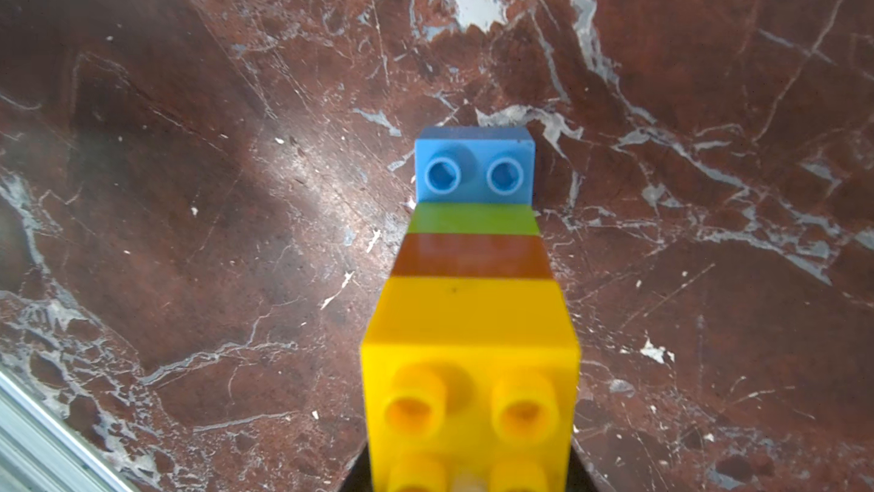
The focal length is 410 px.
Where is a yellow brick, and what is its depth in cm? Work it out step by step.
Location: (467, 349)
Edges: (367, 424), (571, 424)
Span in pixels = 571 − 367 = 204 px
Actual span ≈ 3.2 cm
Distance from the camera = focal length × actual span / span in pixels = 410 × 3.2 / 204 = 6.4 cm
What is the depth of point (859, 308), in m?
0.168
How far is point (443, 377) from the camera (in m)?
0.063
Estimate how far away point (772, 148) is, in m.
0.155
